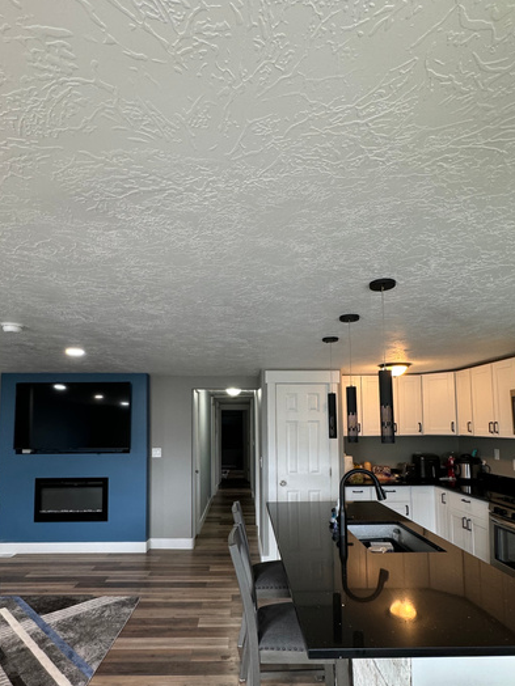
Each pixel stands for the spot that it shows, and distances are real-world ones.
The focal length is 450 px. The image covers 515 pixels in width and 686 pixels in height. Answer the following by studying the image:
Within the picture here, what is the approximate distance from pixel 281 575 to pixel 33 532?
12.9 ft

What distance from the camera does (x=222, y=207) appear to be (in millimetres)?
1526

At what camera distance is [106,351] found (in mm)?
4151

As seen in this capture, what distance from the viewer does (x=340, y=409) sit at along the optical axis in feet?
18.2

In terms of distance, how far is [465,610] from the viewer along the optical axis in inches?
53.7

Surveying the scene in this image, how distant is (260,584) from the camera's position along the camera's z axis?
262 cm

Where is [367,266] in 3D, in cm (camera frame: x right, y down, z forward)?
(50, -33, 210)

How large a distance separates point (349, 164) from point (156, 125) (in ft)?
1.71

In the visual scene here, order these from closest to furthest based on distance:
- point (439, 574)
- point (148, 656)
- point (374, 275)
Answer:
point (439, 574) → point (374, 275) → point (148, 656)

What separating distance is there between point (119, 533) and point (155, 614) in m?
2.05

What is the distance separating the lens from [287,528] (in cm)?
276

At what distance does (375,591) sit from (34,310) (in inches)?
96.1

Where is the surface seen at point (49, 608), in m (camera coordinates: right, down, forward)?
(-1.79, 2.28, 3.52)

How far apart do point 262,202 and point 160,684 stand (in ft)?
8.86

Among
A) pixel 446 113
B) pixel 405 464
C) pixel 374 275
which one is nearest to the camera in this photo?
pixel 446 113

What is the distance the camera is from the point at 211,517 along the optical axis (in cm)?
756

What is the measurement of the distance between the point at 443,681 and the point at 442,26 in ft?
5.18

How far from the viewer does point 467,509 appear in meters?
4.54

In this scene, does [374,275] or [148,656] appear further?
[148,656]

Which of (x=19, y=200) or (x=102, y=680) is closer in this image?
(x=19, y=200)

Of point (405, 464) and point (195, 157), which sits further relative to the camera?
point (405, 464)

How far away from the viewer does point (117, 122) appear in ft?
3.64

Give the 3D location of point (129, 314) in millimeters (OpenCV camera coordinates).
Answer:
(-827, -162, 2891)
